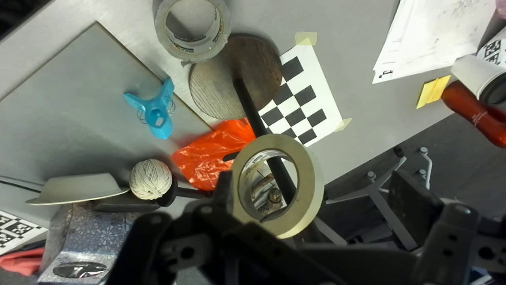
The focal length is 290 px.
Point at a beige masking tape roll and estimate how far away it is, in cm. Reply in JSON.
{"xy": [271, 145], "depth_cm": 32.6}
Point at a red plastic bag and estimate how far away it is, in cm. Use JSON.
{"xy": [199, 161], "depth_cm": 62.0}
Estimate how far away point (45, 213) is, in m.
0.63
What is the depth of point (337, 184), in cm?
252.0
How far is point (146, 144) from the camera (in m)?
0.57
